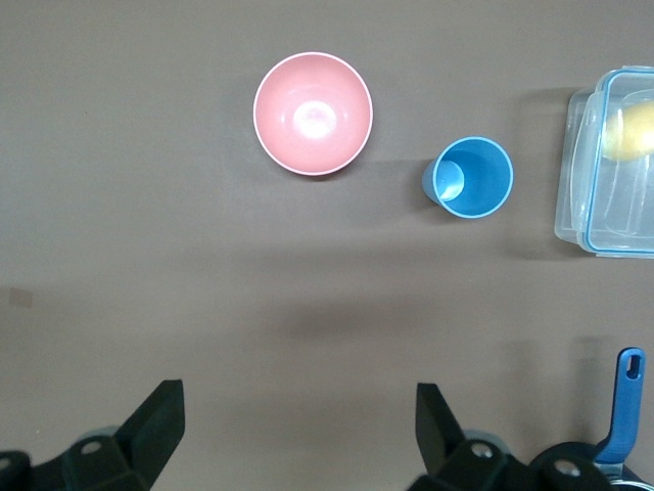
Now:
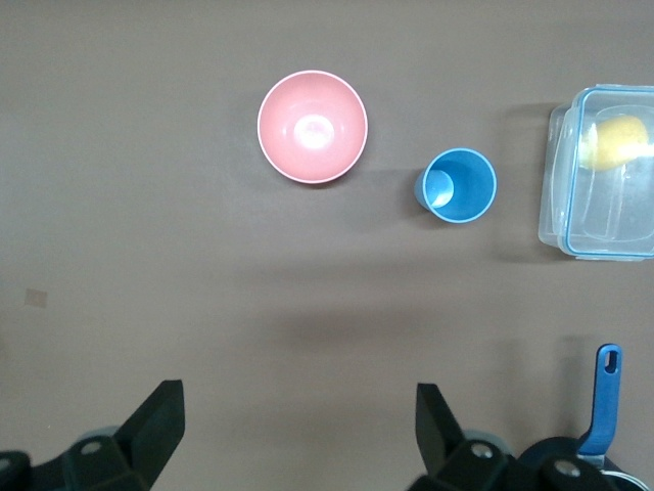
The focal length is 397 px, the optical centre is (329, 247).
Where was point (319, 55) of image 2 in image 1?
[320, 36]
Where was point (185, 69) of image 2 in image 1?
[176, 51]
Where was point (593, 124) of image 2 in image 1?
[618, 110]
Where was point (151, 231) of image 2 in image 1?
[142, 227]
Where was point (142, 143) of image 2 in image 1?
[131, 132]
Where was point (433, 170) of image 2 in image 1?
[444, 161]
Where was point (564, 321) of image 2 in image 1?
[580, 321]
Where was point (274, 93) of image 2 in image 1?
[271, 77]
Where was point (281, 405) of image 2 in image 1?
[281, 409]
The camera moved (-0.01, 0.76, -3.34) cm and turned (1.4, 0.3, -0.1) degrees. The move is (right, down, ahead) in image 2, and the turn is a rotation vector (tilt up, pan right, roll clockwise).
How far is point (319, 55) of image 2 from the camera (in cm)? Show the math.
Match in image 1: (320, 36)
Lens distortion: small
Corrected for the turn = (320, 36) rotated by (-1.4, -0.3, 0.1) degrees = (318, 48)
Disparity in y = 48 - 55 = -7 px, too small to triangulate
Estimated depth ~ 52.4 cm
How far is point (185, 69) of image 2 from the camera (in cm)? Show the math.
Match in image 1: (176, 51)
Lens distortion: small
Corrected for the turn = (176, 51) rotated by (-1.4, -0.3, 0.1) degrees = (176, 62)
Disparity in x = 176 - 185 = -9 px, too small to triangulate
Estimated depth ~ 52.4 cm
